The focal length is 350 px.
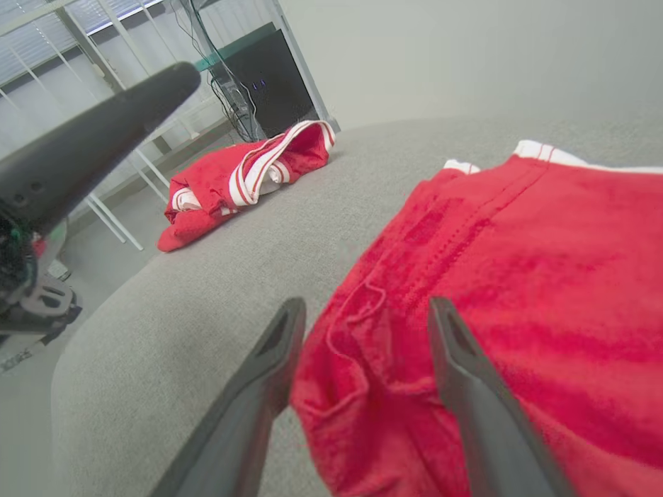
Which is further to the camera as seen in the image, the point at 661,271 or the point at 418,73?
the point at 418,73

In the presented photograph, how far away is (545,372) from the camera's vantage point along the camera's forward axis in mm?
81

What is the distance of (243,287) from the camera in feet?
0.884

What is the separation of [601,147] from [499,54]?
49.2 centimetres

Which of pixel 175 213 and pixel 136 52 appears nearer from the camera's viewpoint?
pixel 175 213

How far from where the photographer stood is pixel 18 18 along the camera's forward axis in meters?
2.176

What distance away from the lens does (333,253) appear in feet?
0.806

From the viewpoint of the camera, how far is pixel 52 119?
2368 mm

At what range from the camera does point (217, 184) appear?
0.400m

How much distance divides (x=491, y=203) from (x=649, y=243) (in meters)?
0.048

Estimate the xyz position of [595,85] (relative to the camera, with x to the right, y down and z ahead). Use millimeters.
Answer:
(407, -254, 520)

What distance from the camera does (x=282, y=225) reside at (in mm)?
323

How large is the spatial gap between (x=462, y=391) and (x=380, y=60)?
0.865 m

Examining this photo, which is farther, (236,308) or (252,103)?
(252,103)

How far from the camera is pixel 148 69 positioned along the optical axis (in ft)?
8.639

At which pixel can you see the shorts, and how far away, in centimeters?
(579,275), 9.6 centimeters

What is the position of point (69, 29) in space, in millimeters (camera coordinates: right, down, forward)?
(-1641, -1375, 2356)
